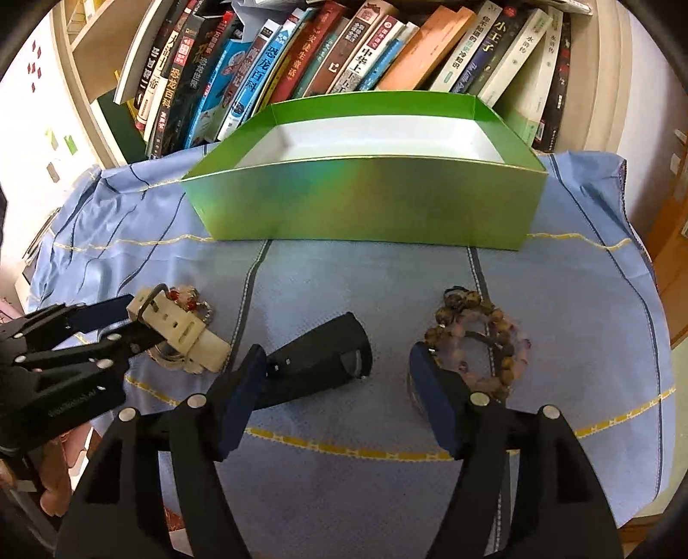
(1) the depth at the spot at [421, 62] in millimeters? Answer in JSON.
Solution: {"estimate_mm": 227}
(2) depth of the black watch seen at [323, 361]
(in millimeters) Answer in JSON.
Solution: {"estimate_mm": 116}
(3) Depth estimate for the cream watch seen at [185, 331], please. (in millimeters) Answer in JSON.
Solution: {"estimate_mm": 127}
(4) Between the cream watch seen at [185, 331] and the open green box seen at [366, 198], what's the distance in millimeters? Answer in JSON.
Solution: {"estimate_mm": 138}
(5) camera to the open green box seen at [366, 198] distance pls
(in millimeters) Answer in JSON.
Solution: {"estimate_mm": 168}
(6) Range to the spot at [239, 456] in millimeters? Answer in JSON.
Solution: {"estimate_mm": 119}
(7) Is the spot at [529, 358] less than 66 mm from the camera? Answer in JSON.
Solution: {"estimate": false}
